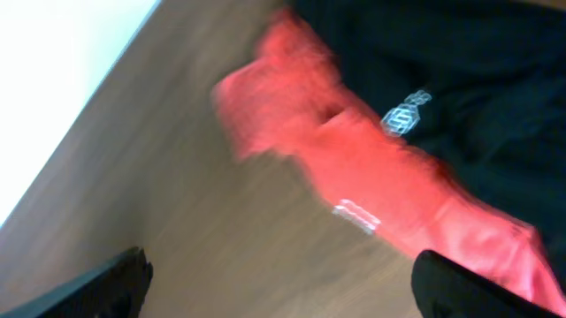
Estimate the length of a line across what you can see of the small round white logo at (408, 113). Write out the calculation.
Physical size ≈ 2.2 cm
Edge pixels: (401, 103), (416, 123)
Size in pixels = √((416 − 401)² + (123 − 103)²) = 25 px
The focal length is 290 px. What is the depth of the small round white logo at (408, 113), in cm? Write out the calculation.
Distance from the camera = focal length × physical size ÷ size in pixels = 290 × 2.2 ÷ 25 = 25.5 cm
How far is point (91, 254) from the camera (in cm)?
44.2
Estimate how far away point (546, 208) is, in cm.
22.6
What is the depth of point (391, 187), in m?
0.257
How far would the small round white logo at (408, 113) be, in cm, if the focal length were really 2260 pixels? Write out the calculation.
Distance from the camera = focal length × physical size ÷ size in pixels = 2260 × 2.2 ÷ 25 = 198.9 cm
